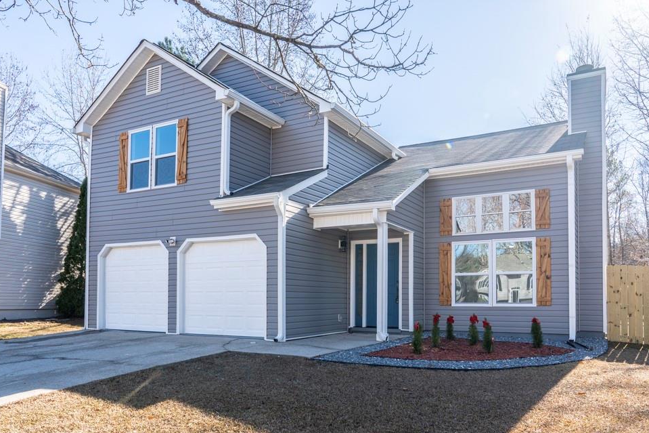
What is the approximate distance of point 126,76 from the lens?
1255 centimetres

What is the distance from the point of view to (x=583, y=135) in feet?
38.4

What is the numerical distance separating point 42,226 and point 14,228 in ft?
3.57

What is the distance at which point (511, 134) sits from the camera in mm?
14173

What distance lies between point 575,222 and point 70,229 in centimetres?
1542

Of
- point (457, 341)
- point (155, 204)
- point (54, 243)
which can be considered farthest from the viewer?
point (54, 243)

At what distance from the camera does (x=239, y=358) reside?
788 cm

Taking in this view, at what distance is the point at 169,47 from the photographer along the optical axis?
20.5 meters

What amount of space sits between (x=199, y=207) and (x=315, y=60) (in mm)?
6834

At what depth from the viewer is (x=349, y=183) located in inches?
492

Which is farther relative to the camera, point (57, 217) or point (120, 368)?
point (57, 217)

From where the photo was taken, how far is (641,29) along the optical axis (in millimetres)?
14316

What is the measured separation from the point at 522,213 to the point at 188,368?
7.54 metres

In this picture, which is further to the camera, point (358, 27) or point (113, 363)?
point (113, 363)

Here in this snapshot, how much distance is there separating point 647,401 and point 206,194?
27.7 feet

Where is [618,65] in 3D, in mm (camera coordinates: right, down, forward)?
(8292, -4250, 15217)

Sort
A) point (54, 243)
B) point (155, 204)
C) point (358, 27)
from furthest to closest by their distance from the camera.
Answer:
1. point (54, 243)
2. point (155, 204)
3. point (358, 27)

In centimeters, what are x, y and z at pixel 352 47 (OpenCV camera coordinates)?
(26, -160, 514)

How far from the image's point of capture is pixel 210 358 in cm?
777

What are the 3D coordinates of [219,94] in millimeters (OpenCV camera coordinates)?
(-2118, -2460, 10932)

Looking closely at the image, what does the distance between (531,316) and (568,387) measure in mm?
5137

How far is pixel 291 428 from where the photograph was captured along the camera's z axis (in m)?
4.60

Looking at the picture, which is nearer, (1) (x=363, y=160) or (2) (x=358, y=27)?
(2) (x=358, y=27)
